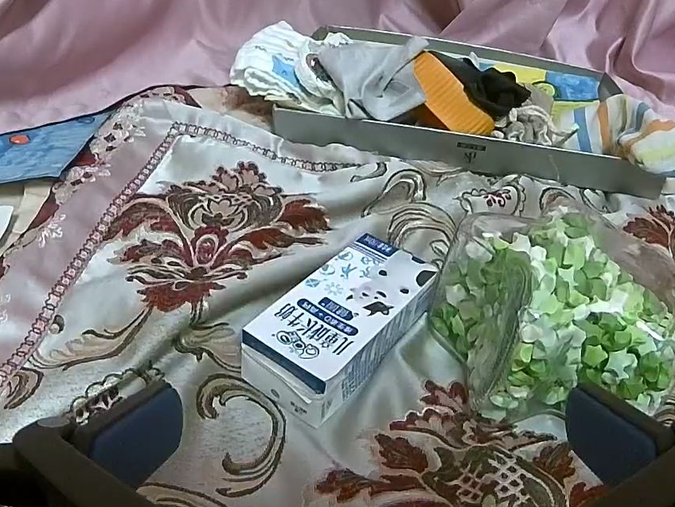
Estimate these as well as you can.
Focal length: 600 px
Operator: Quick check: is the blue-and-white milk carton at (338,324) less than 1.1 in wide? (Y/N)
Robot: N
Operator: Seen from the camera, does the blue-and-white milk carton at (338,324) appear farther or closer than the white cloth at (271,62)?
Robot: closer
Operator: With respect to the image's vertical axis, is the white cloth at (271,62) displaced down or up from the blue-and-white milk carton at (338,324)?
Robot: up
